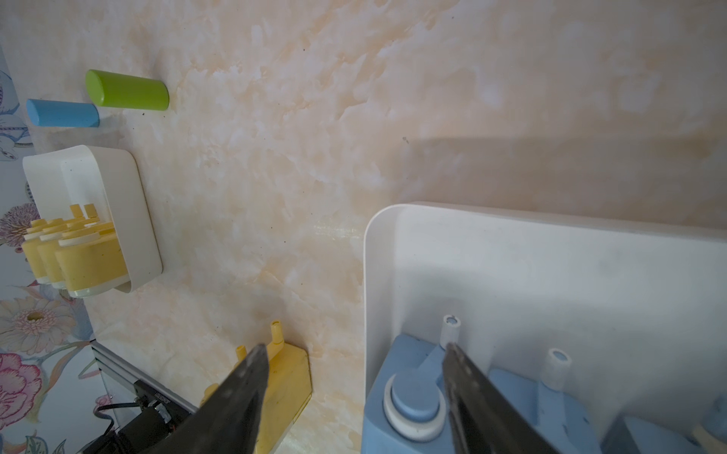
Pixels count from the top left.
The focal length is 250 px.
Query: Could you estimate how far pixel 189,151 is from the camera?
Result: 282 mm
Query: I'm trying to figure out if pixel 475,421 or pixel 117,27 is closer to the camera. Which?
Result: pixel 475,421
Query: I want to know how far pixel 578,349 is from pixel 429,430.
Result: 105 mm
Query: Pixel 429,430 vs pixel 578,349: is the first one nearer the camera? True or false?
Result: true
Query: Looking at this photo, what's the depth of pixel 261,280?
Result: 278 mm
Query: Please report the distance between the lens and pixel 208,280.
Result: 323 mm
